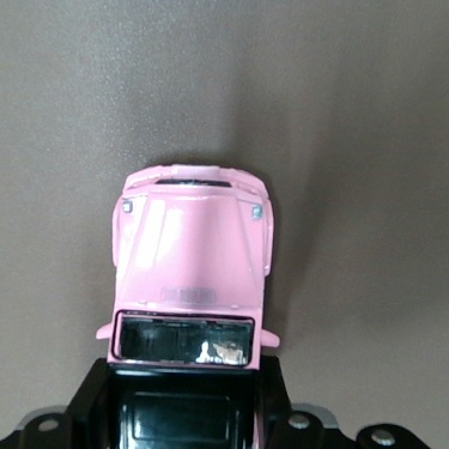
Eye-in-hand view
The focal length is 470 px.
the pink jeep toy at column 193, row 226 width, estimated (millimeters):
49
